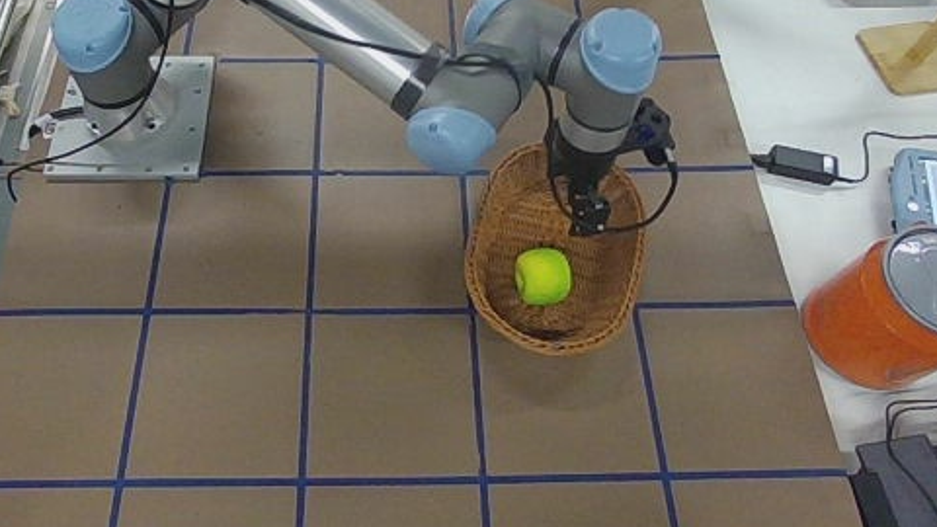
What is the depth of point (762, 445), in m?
0.962
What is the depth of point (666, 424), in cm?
97.7
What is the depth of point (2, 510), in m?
0.931
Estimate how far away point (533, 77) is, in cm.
71.0
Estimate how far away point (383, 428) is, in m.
0.980
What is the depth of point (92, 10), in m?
1.034
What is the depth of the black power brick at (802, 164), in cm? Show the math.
Opposite edges: (767, 157), (838, 171)
Real span ≈ 12.3 cm
Span in pixels = √((838 - 767)² + (171 - 157)²) = 72 px
Focal length ≈ 720 px
Distance = focal length · real span / span in pixels = 720 · 12.3 / 72 = 123.0 cm
